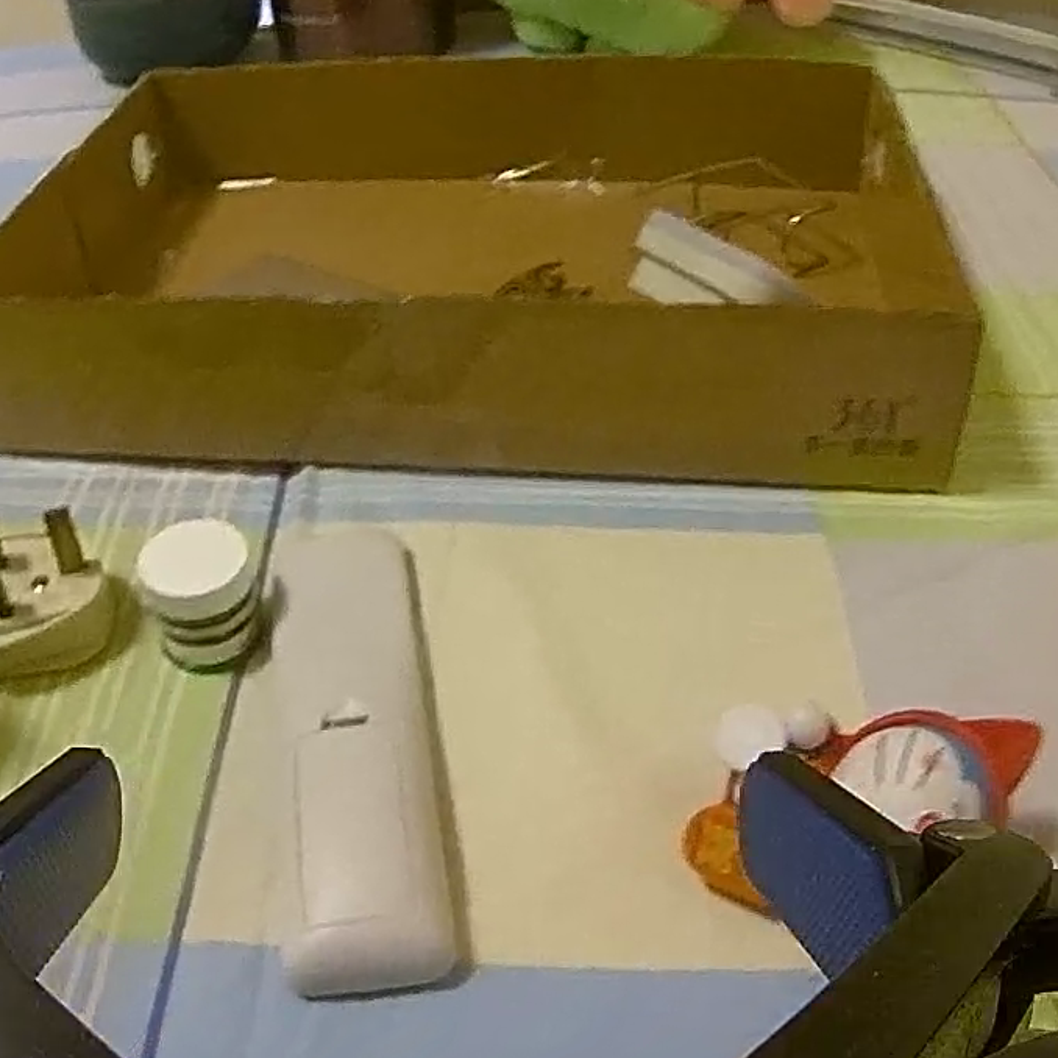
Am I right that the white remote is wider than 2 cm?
Yes
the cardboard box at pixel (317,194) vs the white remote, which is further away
cardboard box
